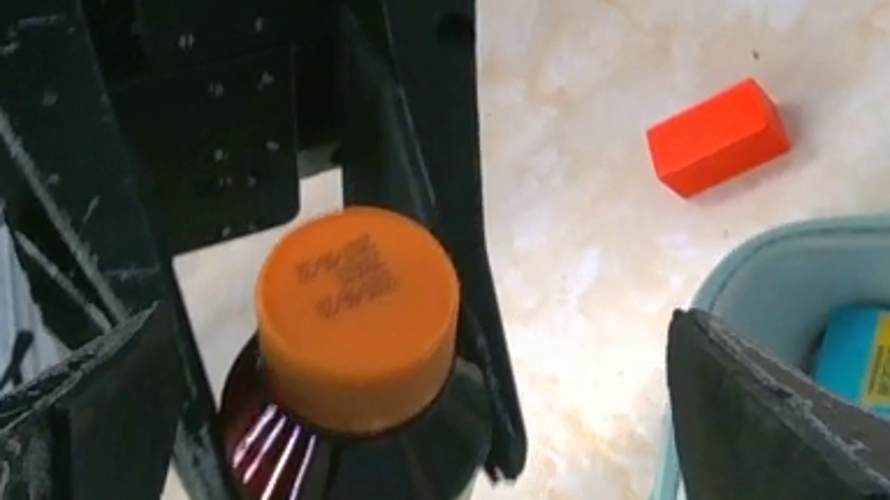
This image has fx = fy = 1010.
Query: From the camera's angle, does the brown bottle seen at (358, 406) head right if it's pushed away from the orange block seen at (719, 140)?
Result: no
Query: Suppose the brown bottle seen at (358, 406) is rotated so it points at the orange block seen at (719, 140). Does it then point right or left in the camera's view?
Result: right
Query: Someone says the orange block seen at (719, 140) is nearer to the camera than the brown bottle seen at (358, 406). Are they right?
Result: no
